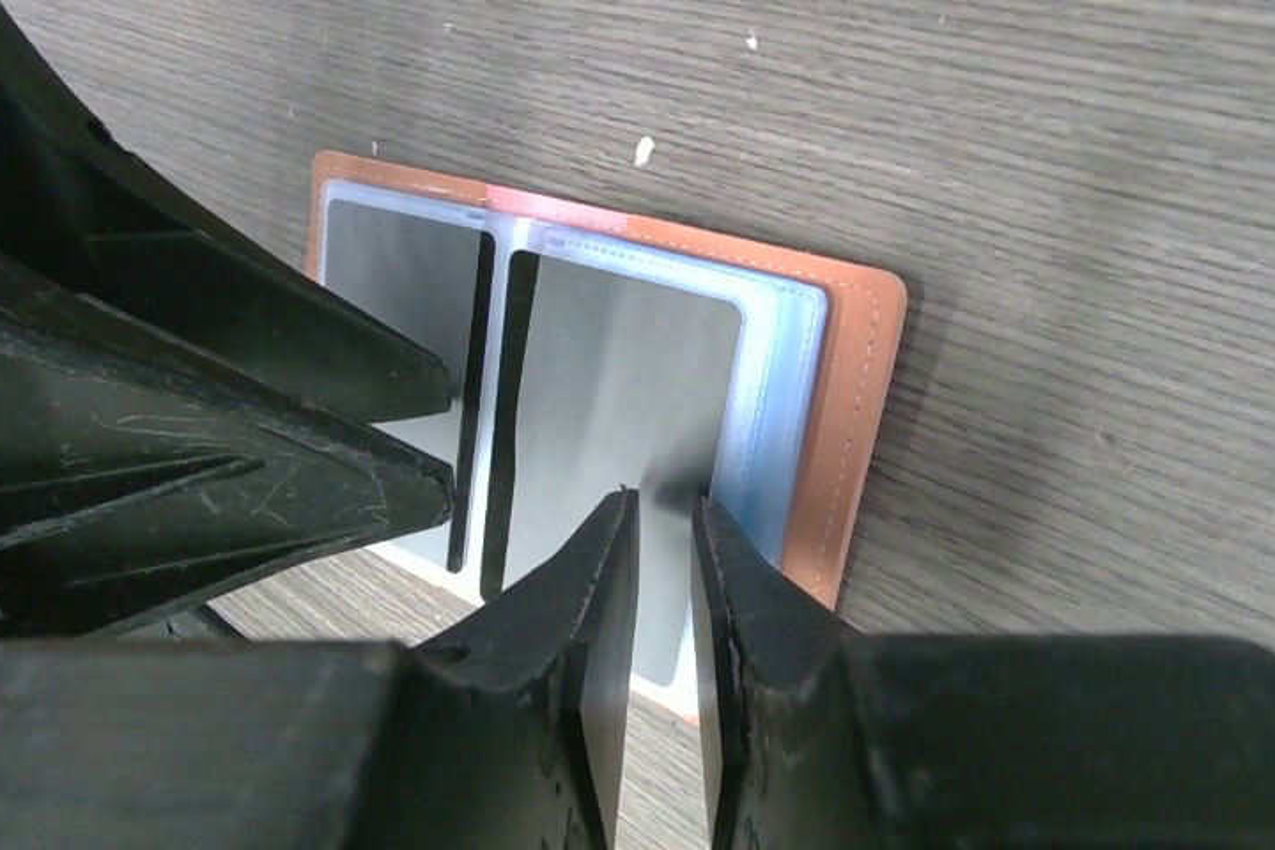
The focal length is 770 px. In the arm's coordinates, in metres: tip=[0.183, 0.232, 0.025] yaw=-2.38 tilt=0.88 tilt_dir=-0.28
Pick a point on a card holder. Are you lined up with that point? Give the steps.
Card holder: pixel (666, 353)
Spot straight below the gripper: (679, 505)
Gap right in the picture ≈ -0.003 m
Gap up in the picture ≈ 0.032 m
Picture right, in the arm's axes = (cos(yaw), sin(yaw)) = (cos(-2.38), sin(-2.38)) = (-0.724, -0.690)
Picture up, in the arm's axes = (-sin(yaw), cos(yaw)) = (0.690, -0.724)
Move = gap right × picture right + gap up × picture up = -0.003 × (-0.724, -0.690) + 0.032 × (0.690, -0.724) = (0.024, -0.021) m
New position = tip + move = (0.183, 0.232) + (0.024, -0.021) = (0.207, 0.211) m
Distance to move = √(0.024² + (-0.021)²) = 0.032 m
Lined up (within 0.02 m)? 0.032 ≥ 0.02, so no
